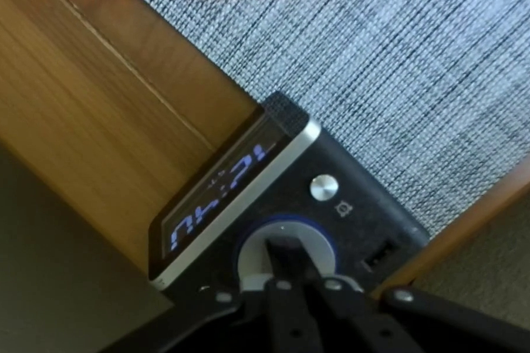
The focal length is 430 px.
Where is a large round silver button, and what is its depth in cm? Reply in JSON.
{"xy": [253, 252], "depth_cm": 17.2}
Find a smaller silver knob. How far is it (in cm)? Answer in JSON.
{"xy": [323, 187], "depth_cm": 16.5}
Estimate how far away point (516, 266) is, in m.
0.30
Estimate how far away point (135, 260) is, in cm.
25.2
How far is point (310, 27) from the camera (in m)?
0.21
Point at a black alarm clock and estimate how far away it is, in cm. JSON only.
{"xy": [284, 191], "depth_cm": 16.7}
